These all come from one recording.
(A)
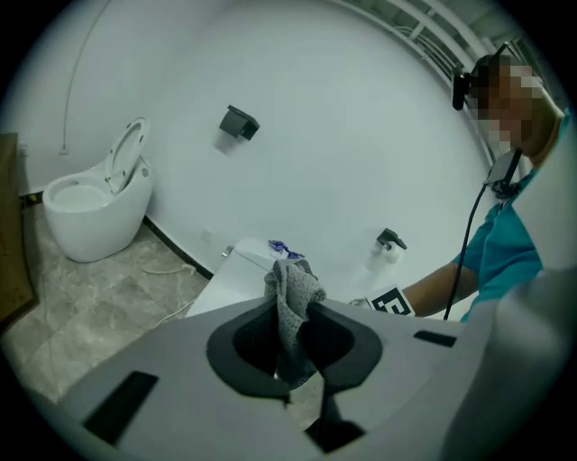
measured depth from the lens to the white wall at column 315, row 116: 60.5 cm
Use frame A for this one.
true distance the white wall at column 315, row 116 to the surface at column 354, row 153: 29.6 cm
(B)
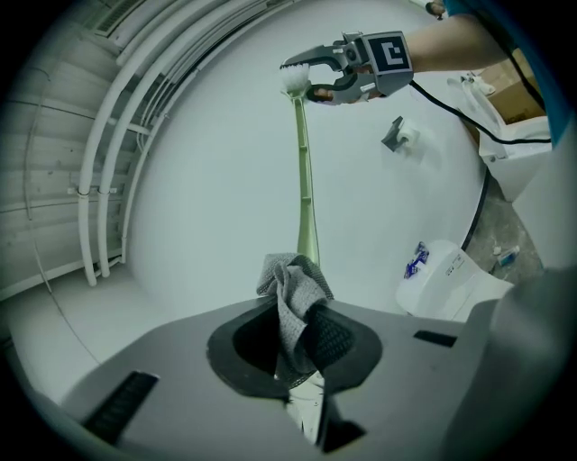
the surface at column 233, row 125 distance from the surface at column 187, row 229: 73.1 cm
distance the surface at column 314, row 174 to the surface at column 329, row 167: 8.9 cm
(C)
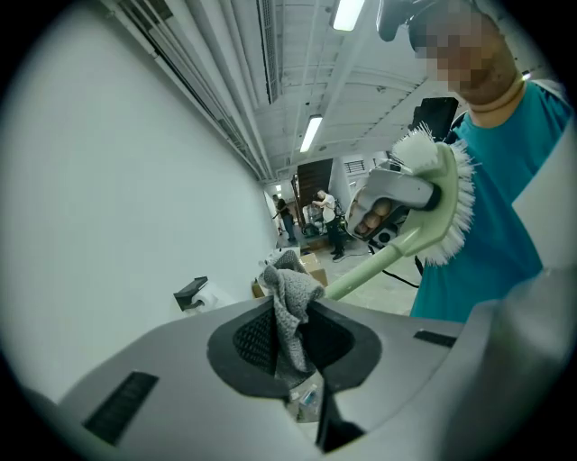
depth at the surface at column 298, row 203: 451.0 cm
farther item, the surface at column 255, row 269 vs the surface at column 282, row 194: The surface at column 282, row 194
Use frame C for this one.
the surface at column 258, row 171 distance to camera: 333.3 cm
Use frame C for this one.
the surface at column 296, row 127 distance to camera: 208.4 cm
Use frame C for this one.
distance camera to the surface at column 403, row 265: 214.8 cm
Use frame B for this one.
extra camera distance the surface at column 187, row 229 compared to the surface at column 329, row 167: 14.8 cm
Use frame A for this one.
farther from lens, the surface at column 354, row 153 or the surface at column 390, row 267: The surface at column 390, row 267
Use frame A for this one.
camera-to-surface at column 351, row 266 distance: 85.0 cm
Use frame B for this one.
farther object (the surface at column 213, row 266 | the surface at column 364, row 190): The surface at column 213, row 266
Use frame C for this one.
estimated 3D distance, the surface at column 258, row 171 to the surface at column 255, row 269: 262.4 cm
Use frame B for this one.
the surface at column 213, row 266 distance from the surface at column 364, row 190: 102.8 cm
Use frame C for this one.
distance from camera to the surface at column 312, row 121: 168.6 cm
